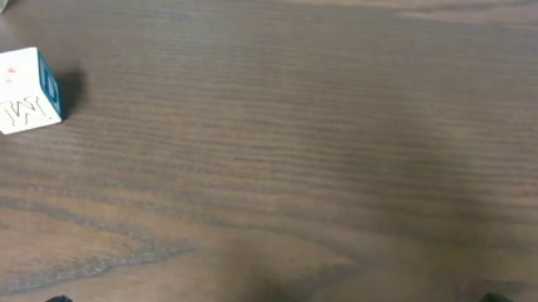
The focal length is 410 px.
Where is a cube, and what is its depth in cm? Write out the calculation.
Location: (15, 87)
Opposite edges: (8, 51), (23, 129)
Size in the image = √((23 - 8)² + (129 - 51)²) = 79 px
Actual size ≈ 3.9 cm
Depth = focal length × actual size / size in the image = 410 × 3.9 / 79 = 20.2 cm
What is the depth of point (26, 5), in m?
0.265
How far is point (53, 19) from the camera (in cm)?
25.9
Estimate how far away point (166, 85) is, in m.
0.236
